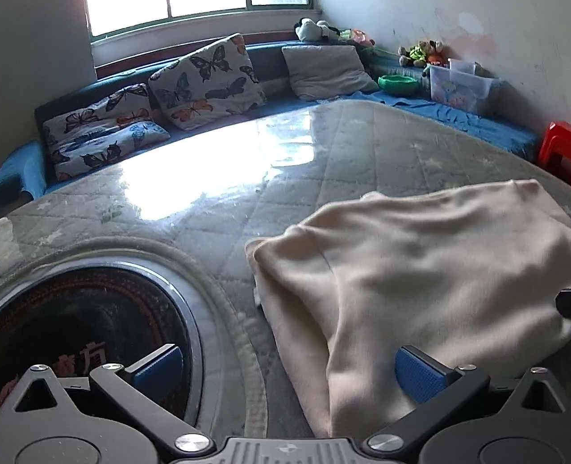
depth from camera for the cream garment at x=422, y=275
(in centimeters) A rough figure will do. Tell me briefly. The depth of the cream garment at x=422, y=275 is 19cm.
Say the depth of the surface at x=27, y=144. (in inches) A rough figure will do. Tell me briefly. The estimated depth of the surface at x=27, y=144 from the camera is 53in.
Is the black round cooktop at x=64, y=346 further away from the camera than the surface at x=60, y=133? No.
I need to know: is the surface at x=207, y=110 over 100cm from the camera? Yes.
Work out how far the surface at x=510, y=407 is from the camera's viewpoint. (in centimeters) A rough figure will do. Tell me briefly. The surface at x=510, y=407 lies at roughly 6cm from the camera.
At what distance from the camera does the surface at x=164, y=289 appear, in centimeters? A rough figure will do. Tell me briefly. From the lens, the surface at x=164, y=289 is about 23cm away.
